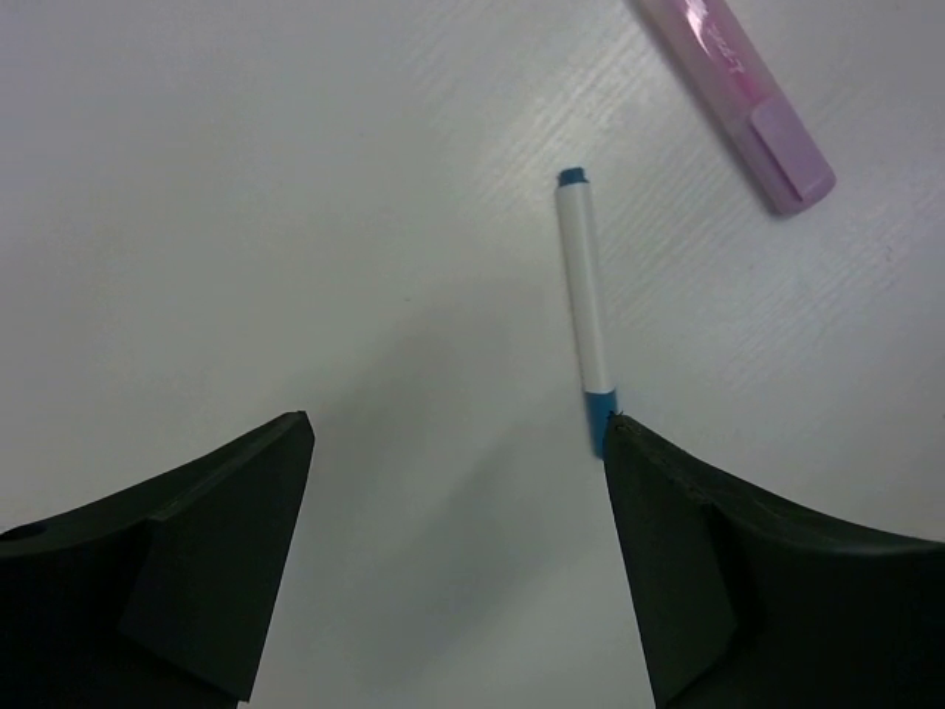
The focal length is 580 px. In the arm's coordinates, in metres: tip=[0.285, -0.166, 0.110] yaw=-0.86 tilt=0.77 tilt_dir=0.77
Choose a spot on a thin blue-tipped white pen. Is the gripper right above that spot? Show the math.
Thin blue-tipped white pen: pixel (576, 207)
Going straight down, the gripper lands at: (473, 374)
Offset right in the picture ≈ 0.042 m
Offset up in the picture ≈ 0.069 m
Picture right, in the arm's axes = (cos(yaw), sin(yaw)) = (cos(-0.86), sin(-0.86)) = (0.652, -0.758)
Picture up, in the arm's axes = (-sin(yaw), cos(yaw)) = (0.758, 0.652)
Move = offset right × picture right + offset up × picture up = 0.042 × (0.652, -0.758) + 0.069 × (0.758, 0.652) = (0.080, 0.013) m
New position = tip + move = (0.285, -0.166) + (0.080, 0.013) = (0.365, -0.153) m
Distance to move = √(0.080² + 0.013²) = 0.081 m
Lined up (within 0.02 m)? 0.081 ≥ 0.02, so no
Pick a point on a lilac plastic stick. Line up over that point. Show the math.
Lilac plastic stick: pixel (716, 52)
Going straight down, the gripper lands at: (473, 374)
Offset right in the picture ≈ 0.094 m
Offset up in the picture ≈ 0.126 m
Picture right, in the arm's axes = (cos(yaw), sin(yaw)) = (cos(-0.86), sin(-0.86)) = (0.652, -0.758)
Picture up, in the arm's axes = (-sin(yaw), cos(yaw)) = (0.758, 0.652)
Move = offset right × picture right + offset up × picture up = 0.094 × (0.652, -0.758) + 0.126 × (0.758, 0.652) = (0.157, 0.011) m
New position = tip + move = (0.285, -0.166) + (0.157, 0.011) = (0.442, -0.155) m
Distance to move = √(0.157² + 0.011²) = 0.157 m
Lined up before the move (within 0.02 m)? 0.157 ≥ 0.02, so no
